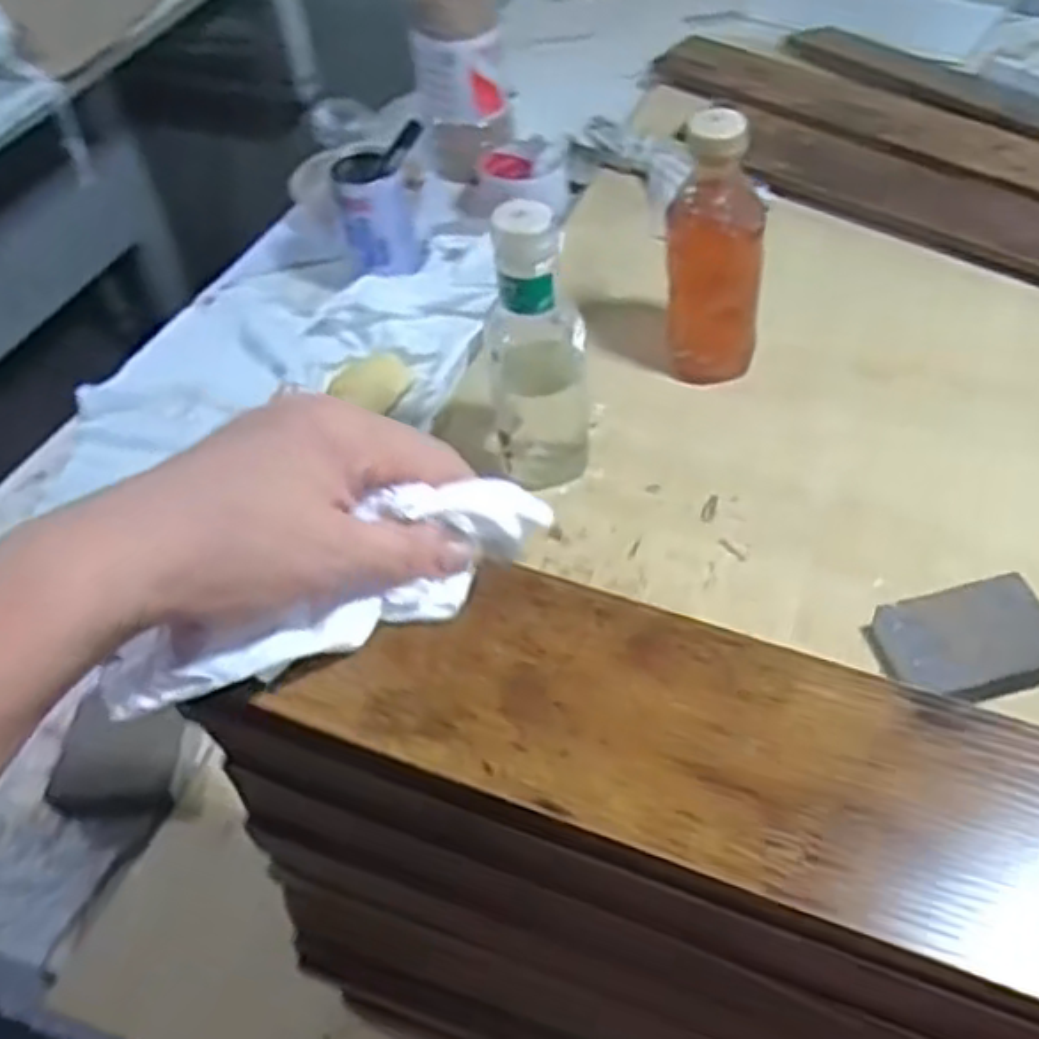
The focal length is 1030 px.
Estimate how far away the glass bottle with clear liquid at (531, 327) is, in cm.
68.0
